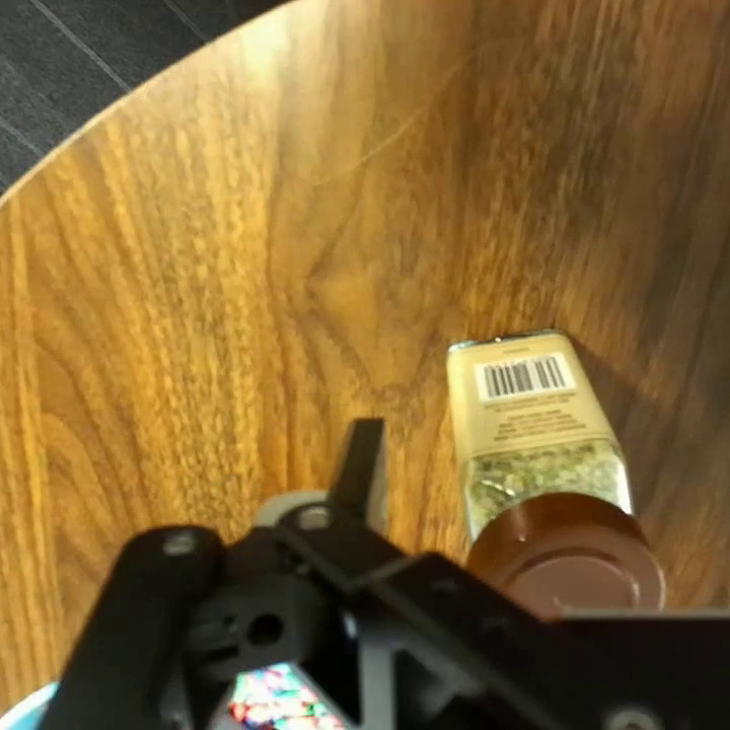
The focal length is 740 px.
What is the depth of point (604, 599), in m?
0.168
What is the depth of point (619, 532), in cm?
16.4
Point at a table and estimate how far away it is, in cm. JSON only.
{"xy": [337, 222], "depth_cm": 23.6}
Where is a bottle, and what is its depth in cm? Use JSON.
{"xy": [541, 436], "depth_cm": 19.4}
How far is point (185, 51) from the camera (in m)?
1.173
